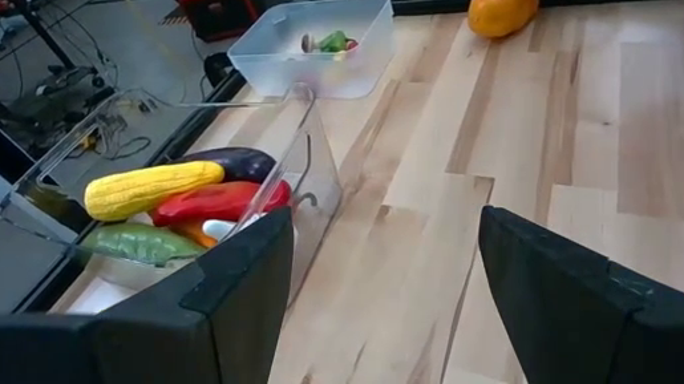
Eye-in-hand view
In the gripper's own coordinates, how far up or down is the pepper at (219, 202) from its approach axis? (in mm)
Down 110mm.
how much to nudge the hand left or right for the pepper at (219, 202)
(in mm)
Left 120mm.
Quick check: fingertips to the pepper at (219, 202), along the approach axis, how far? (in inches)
Approx. 9.0in.
